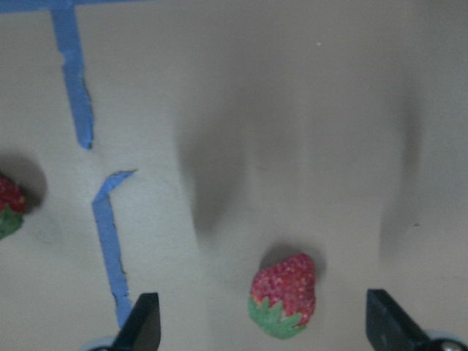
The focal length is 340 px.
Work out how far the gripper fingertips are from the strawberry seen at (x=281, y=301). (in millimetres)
15 mm.

